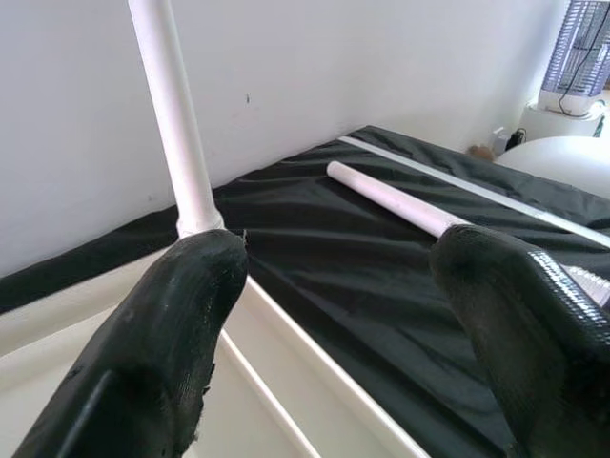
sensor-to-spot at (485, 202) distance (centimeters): 57.1
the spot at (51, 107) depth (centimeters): 39.0
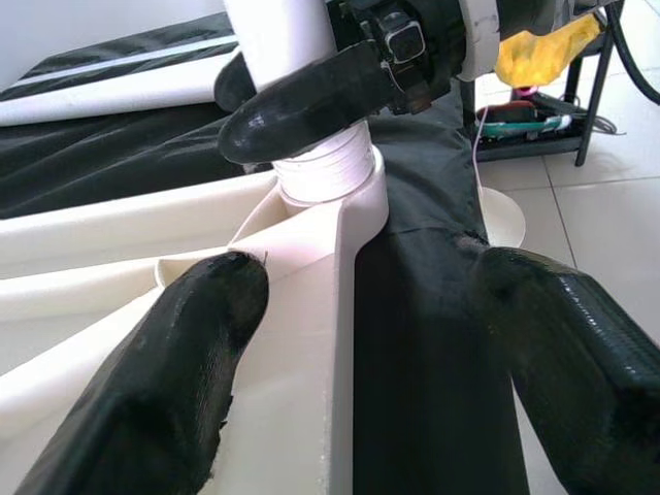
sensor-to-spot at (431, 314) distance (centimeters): 18.6
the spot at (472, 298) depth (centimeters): 10.2
